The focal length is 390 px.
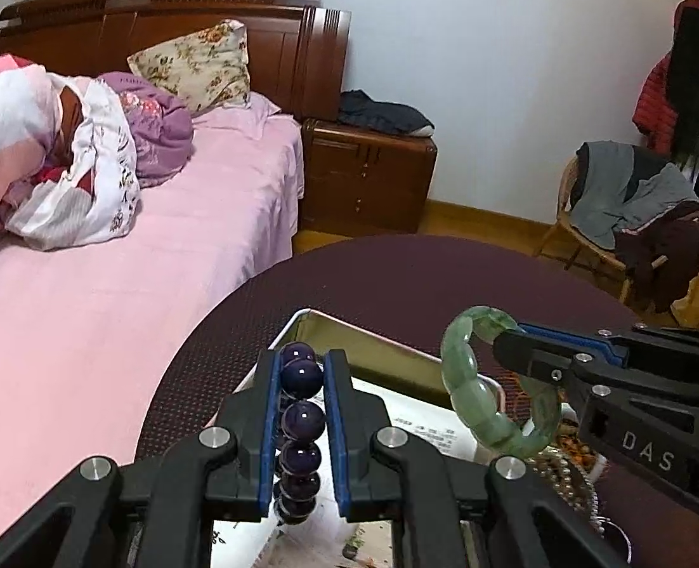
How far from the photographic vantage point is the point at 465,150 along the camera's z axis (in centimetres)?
189.1

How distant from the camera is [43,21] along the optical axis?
3.770 ft

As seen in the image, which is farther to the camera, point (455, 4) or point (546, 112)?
point (546, 112)

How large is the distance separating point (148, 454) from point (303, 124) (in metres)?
1.463

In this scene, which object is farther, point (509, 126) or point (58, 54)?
point (509, 126)

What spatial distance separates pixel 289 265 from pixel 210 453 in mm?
320

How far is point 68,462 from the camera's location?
0.287m

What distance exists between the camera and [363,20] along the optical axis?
150.2 cm

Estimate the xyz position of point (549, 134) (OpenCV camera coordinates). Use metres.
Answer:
(1.122, -0.782, 1.831)

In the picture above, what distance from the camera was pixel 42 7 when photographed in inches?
43.86

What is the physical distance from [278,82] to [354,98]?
0.380 m

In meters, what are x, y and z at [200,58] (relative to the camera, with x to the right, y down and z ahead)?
(-0.535, -0.842, 1.207)

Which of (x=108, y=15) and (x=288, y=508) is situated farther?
(x=108, y=15)

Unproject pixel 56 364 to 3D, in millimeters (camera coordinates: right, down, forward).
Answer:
(-353, 106, 373)

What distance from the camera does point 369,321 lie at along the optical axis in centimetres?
34.4

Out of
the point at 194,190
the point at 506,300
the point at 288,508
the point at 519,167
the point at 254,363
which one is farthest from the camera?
the point at 519,167

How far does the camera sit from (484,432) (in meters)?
0.136

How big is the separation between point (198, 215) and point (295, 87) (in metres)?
0.968

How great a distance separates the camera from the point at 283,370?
11.4cm

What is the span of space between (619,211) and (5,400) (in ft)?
6.030

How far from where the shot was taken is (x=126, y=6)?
1.219 metres

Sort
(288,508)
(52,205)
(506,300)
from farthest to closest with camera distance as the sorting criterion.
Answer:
1. (52,205)
2. (506,300)
3. (288,508)

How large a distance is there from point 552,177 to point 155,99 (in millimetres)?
2026
